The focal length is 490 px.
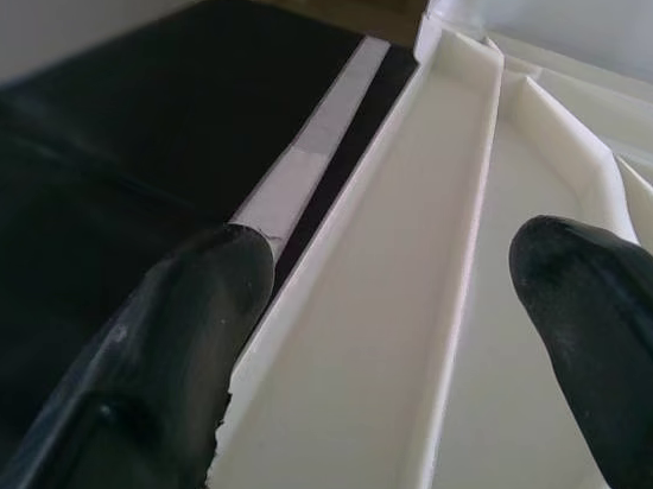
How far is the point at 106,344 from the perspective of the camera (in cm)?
6.3

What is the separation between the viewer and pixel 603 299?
69mm

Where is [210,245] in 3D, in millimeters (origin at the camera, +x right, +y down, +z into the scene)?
(-20, 0, 83)

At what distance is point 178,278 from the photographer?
7.1 centimetres

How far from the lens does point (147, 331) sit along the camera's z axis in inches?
2.47

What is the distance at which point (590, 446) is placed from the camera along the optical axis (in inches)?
2.92

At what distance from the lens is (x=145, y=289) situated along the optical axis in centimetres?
7.0

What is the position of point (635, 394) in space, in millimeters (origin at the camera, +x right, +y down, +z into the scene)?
(42, 20, 64)

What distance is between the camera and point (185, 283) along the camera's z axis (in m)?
0.070

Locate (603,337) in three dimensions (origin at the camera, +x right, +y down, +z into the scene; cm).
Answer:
(4.1, 1.4, 7.0)

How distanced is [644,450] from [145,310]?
6.9 cm

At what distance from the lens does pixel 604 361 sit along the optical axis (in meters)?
0.070

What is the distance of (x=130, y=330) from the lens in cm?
6.3
